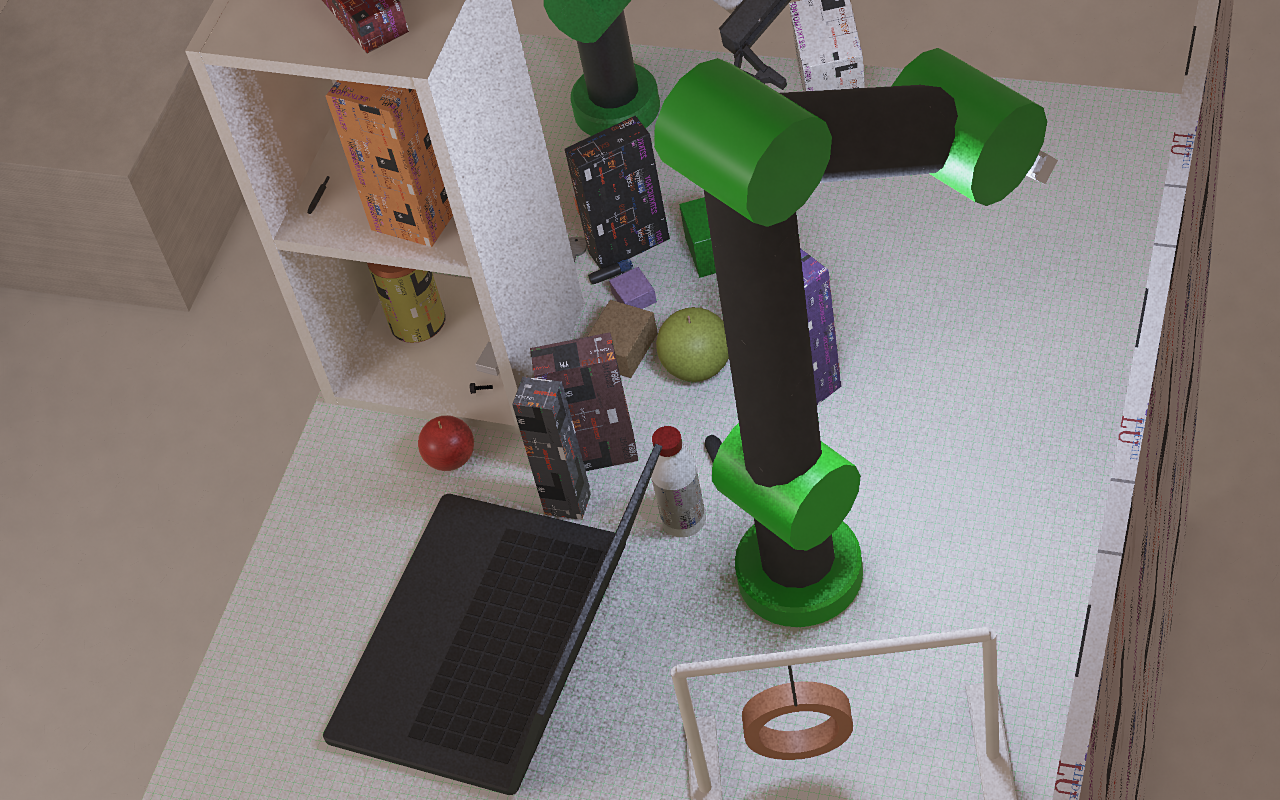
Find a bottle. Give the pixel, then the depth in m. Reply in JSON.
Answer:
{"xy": [677, 485], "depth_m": 2.364}

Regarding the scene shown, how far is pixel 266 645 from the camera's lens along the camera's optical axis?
7.960 ft

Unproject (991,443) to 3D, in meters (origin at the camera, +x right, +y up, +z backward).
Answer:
(0.376, -0.046, -2.458)

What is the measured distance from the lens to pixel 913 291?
102.40 inches

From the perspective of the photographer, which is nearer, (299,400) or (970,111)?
(970,111)

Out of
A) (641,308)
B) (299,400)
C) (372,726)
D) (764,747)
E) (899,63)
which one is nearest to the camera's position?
(764,747)

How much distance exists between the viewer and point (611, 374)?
7.828ft

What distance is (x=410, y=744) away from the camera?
2314mm

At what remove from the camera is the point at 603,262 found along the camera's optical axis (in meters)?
2.672

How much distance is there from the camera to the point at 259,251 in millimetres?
4031

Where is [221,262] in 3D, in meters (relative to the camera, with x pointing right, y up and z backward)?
(-0.733, 0.241, -4.028)

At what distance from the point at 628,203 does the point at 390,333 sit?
313mm

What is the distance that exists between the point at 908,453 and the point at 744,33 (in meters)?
0.496

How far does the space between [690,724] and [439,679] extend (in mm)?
338

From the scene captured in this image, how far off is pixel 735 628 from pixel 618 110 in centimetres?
73.9

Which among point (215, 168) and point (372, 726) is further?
point (215, 168)

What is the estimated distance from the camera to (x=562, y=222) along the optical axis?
8.340 ft

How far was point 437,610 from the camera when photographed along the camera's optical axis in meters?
2.409
